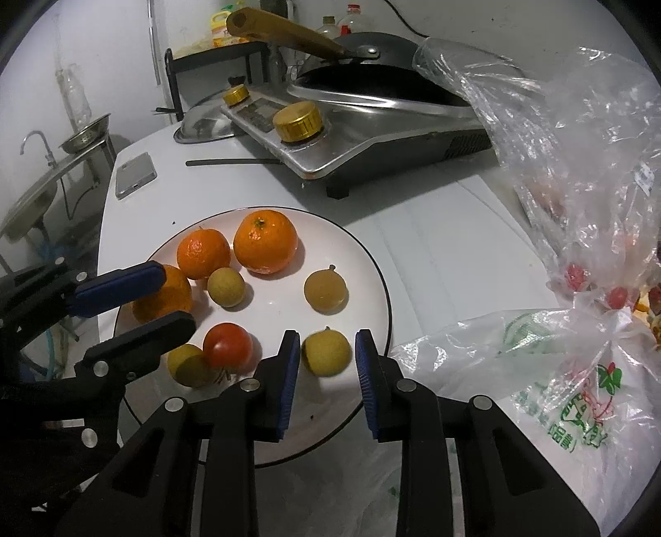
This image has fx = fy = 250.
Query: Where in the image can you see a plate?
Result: (364, 256)
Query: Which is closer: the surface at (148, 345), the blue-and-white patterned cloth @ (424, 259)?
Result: Not in this picture
